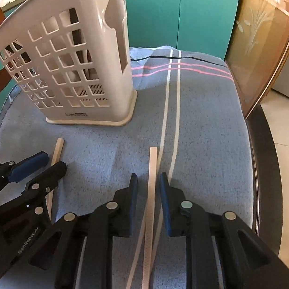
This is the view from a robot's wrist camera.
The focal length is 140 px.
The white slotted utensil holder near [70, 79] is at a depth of 4 inches.
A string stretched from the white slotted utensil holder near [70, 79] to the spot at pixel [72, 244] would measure 5 inches.
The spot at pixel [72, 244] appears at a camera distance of 2 inches.
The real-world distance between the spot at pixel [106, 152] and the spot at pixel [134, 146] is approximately 1 inch.
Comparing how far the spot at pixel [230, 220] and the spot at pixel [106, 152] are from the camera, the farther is the spot at pixel [106, 152].
